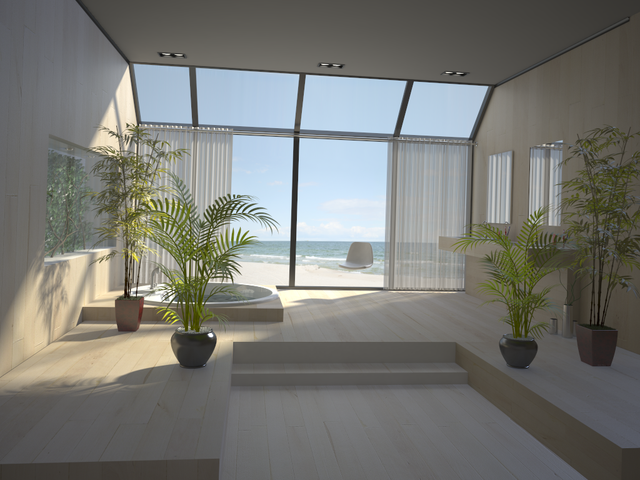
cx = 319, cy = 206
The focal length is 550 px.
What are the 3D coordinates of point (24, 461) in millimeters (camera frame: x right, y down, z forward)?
(-1195, 1031, 2239)

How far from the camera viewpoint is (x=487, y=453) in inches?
121

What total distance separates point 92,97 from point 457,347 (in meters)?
3.93

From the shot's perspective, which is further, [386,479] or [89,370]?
[89,370]

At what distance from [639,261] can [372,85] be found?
46.3 ft

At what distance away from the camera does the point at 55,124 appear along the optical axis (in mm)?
4172

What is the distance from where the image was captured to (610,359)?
3981 millimetres

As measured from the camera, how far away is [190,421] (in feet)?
8.90

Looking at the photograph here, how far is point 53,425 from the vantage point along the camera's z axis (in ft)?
8.58

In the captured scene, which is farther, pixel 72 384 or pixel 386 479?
pixel 72 384

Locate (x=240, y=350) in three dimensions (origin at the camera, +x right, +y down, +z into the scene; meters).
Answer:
(-0.63, 1.14, 4.38)

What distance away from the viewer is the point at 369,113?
17.8 m

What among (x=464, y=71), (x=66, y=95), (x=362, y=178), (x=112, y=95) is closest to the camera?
(x=66, y=95)

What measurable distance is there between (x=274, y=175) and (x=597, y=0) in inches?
545

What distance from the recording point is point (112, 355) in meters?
3.87

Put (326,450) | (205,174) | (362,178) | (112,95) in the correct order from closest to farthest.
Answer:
1. (326,450)
2. (112,95)
3. (205,174)
4. (362,178)

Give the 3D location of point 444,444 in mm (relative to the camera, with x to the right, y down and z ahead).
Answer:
(715, 1364, 3173)

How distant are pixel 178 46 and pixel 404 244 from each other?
12.6ft

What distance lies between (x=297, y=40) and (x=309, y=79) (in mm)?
12531

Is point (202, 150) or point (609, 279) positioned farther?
point (202, 150)

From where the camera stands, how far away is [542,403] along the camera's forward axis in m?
3.25

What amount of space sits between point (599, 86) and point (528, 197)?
5.13ft

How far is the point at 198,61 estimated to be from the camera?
643cm
